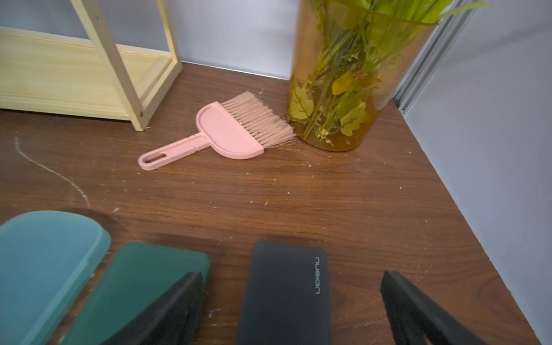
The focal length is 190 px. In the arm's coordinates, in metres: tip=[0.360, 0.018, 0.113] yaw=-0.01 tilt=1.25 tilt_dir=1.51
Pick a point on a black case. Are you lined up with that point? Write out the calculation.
Black case: at (286, 293)
Where the gripper would land, going straight down: (271, 316)
Gap right in the image ~ 0.012 m
Gap up in the image ~ 0.015 m
Image right, in the arm's axes = (cos(yaw), sin(yaw)) = (cos(-0.01), sin(-0.01)) = (1.000, -0.010)
Image up, in the arm's axes = (-sin(yaw), cos(yaw)) = (0.010, 1.000)
Move = gap right * image right + gap up * image up = 0.012 * (1.000, -0.010) + 0.015 * (0.010, 1.000) = (0.012, 0.015) m
Target = tip + move = (0.360, 0.018) + (0.012, 0.015) = (0.372, 0.033) m
Length of the move = sqrt(0.012**2 + 0.015**2) = 0.019 m
Lined up (within 0.02 m)? 0.019 < 0.02, so yes
